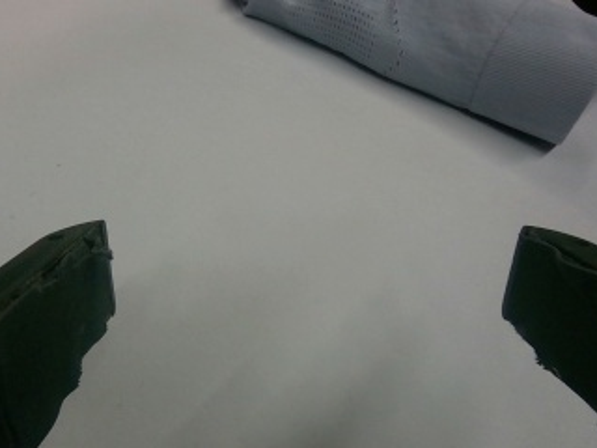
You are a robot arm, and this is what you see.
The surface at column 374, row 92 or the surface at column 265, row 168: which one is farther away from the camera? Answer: the surface at column 374, row 92
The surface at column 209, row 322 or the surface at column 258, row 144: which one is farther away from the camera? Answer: the surface at column 258, row 144
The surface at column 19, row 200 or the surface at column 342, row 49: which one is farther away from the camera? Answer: the surface at column 342, row 49
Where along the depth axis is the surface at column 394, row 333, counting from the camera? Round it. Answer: Approximately 6 inches.
